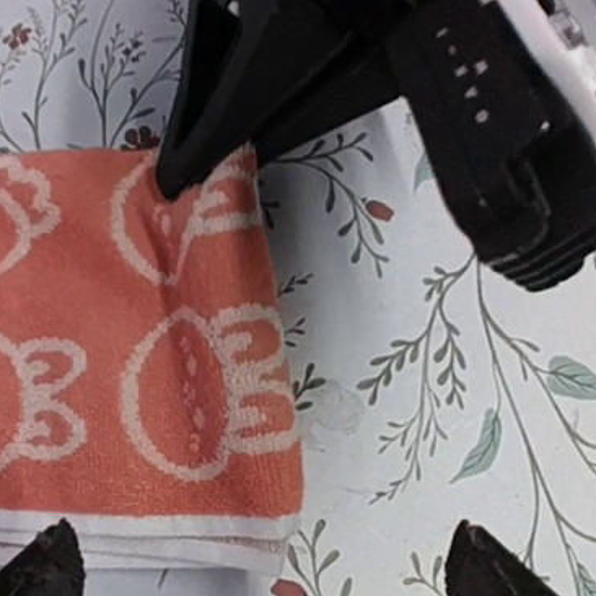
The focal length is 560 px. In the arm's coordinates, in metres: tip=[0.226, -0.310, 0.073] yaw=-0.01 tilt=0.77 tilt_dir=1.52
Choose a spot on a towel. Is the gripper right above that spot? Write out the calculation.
Towel: at (2, 346)
Going straight down, the gripper lands at: (260, 529)
Gap right in the picture ≈ -0.081 m
Gap up in the picture ≈ 0.050 m
Picture right, in the arm's axes = (cos(yaw), sin(yaw)) = (cos(-0.01), sin(-0.01)) = (1.000, -0.010)
Picture up, in the arm's axes = (-sin(yaw), cos(yaw)) = (0.010, 1.000)
Move = gap right × picture right + gap up × picture up = -0.081 × (1.000, -0.010) + 0.050 × (0.010, 1.000) = (-0.081, 0.051) m
New position = tip + move = (0.226, -0.310) + (-0.081, 0.051) = (0.145, -0.259) m
Length of the move = √((-0.081)² + 0.051²) = 0.096 m
Lined up (within 0.02 m)? 0.096 ≥ 0.02, so no
